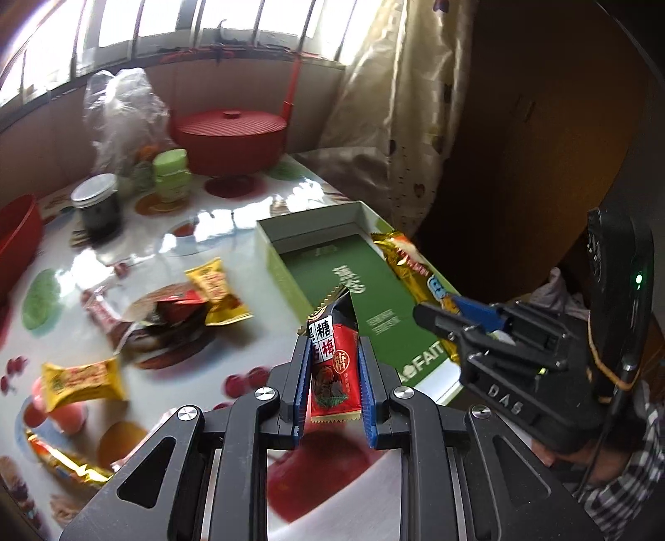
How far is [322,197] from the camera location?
387 millimetres

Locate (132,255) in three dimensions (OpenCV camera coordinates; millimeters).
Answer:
(-227, -27, 228)

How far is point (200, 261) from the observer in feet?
0.814

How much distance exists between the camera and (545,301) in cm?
67.9

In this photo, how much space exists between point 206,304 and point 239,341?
4.3cm

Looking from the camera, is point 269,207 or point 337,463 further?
point 269,207

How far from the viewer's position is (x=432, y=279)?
17.3 centimetres

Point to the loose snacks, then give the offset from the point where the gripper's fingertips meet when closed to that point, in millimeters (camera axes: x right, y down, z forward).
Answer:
[216,287], offset (-100, -28, 79)

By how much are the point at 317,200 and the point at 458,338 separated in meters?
0.304

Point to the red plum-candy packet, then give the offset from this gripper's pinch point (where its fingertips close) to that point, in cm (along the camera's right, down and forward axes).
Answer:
(335, 371), offset (0.2, 0.3, -2.8)

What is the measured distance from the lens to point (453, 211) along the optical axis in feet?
2.814

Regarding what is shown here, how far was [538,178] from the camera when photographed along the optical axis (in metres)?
0.589

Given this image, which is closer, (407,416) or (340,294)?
(407,416)

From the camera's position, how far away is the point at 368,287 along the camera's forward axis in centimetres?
27.3

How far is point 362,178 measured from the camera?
62.8 cm

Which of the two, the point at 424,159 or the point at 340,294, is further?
the point at 424,159

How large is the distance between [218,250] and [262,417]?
233mm

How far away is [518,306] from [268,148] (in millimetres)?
426

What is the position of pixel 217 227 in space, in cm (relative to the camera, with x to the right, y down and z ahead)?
(-13.9, -6.4, 28.9)
